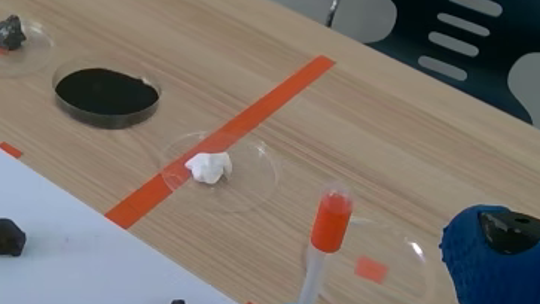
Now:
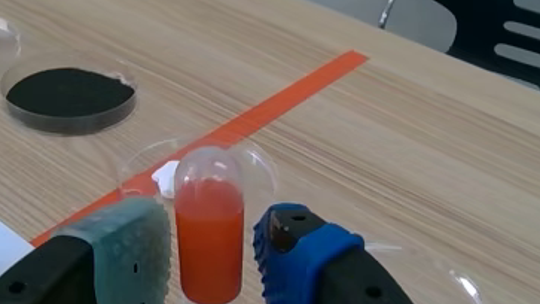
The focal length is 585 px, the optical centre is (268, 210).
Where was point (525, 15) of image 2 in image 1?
[456, 9]
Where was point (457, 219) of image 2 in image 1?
[407, 198]
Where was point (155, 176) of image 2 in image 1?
[188, 164]
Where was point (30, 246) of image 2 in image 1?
[107, 219]
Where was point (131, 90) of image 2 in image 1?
[153, 89]
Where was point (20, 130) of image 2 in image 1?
[72, 123]
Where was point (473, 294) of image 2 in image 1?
[420, 253]
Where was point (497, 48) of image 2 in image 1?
[431, 35]
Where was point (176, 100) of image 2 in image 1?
[189, 99]
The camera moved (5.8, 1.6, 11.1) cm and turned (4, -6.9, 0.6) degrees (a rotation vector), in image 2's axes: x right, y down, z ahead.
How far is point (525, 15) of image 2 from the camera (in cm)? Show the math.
Match in image 1: (456, 9)
Lens distortion: small
Corrected for the turn = (456, 9) rotated by (-4, 6.9, -0.6) degrees = (530, 43)
Parallax in y = 43 - 15 = 28 px
Pixels from centre = 43 - 210 = -167 px
Depth = (focal length * move down - pixels from centre * move ahead) / parallax = (585 * 1.6 - (-167) * 11.1) / 28 = (936 - (-1853.7)) / 28 = 2789.7 / 28 = 99.6 cm
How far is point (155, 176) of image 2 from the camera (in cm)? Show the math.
Match in image 1: (188, 164)
Lens distortion: small
Corrected for the turn = (188, 164) rotated by (-4, 6.9, -0.6) degrees = (259, 206)
Parallax in x = 259 - 155 = 104 px
Pixels from centre = 259 - 268 = -9 px
Depth = (focal length * move right - pixels from centre * move ahead) / parallax = (585 * 5.8 - (-9) * 11.1) / 104 = (3393 - (-99.9)) / 104 = 3492.9 / 104 = 33.6 cm
